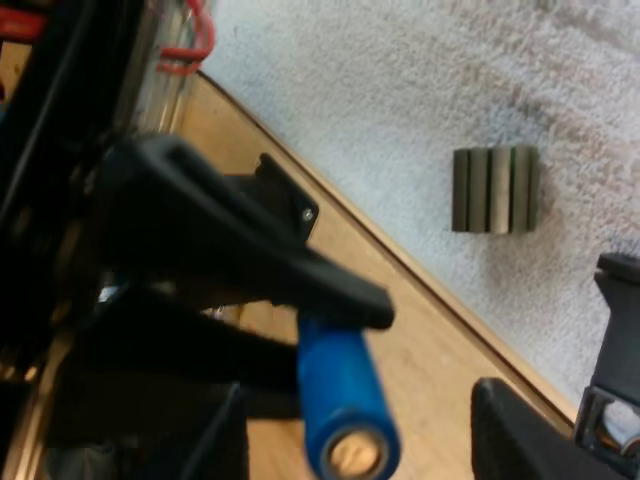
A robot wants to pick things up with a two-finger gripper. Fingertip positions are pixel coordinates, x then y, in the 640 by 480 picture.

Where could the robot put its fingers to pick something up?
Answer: [[510, 244], [513, 135]]

